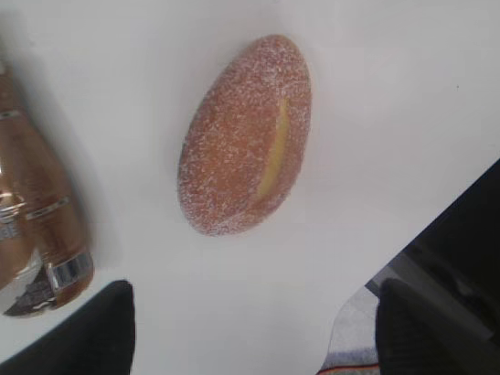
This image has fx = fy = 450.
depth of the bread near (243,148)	0.214 metres.
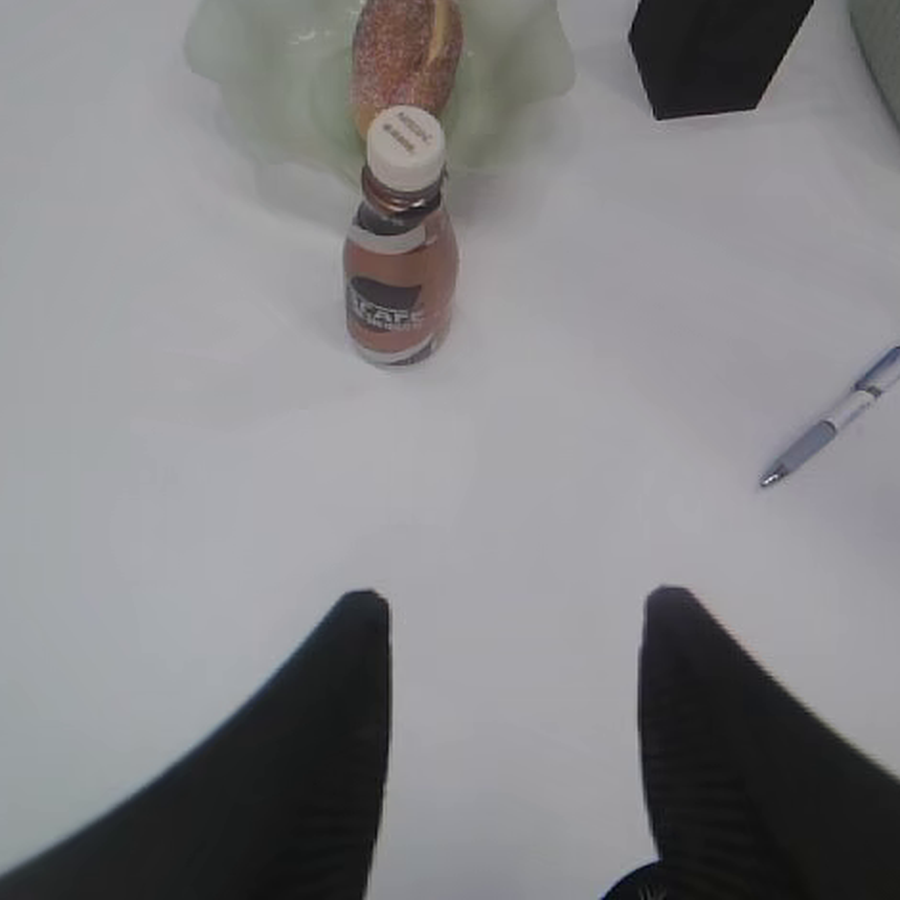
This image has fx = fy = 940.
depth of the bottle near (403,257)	0.432 metres.
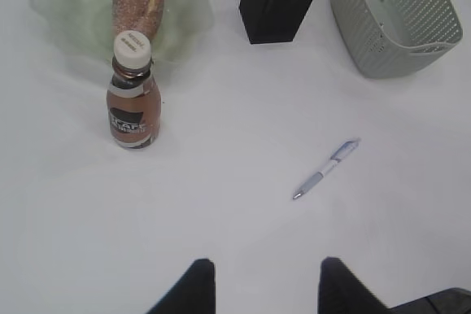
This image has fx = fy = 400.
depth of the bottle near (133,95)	0.404 metres.
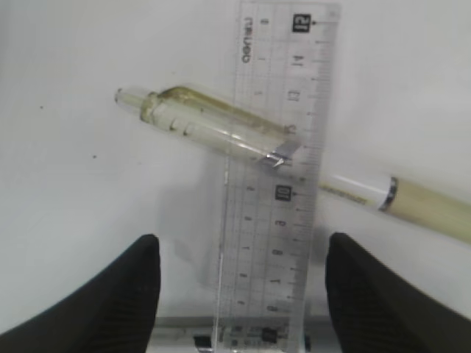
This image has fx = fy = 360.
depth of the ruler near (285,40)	0.116 metres.
